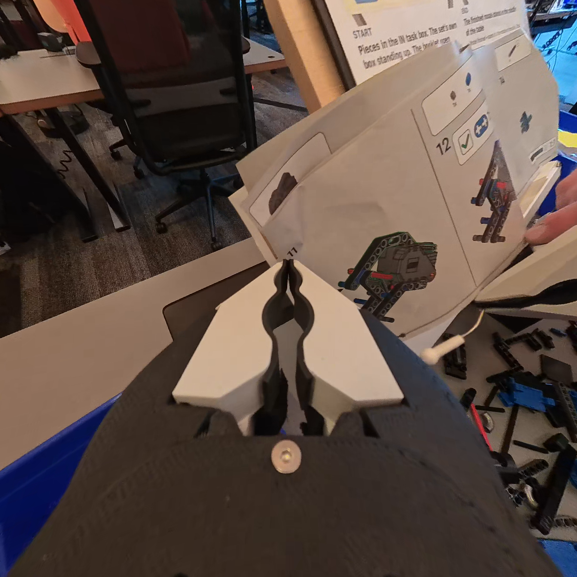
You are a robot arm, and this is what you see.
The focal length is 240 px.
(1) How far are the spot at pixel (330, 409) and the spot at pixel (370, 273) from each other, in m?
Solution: I get 0.094 meters.
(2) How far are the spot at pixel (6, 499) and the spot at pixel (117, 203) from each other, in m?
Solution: I get 1.715 meters.
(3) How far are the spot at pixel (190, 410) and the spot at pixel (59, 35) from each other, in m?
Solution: I get 2.075 meters.
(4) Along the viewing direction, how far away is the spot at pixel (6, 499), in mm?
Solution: That's 170 millimeters.
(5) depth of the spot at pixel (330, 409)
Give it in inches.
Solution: It's roughly 2.7 inches from the lens.
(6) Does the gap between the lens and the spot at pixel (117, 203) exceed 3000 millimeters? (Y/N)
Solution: N
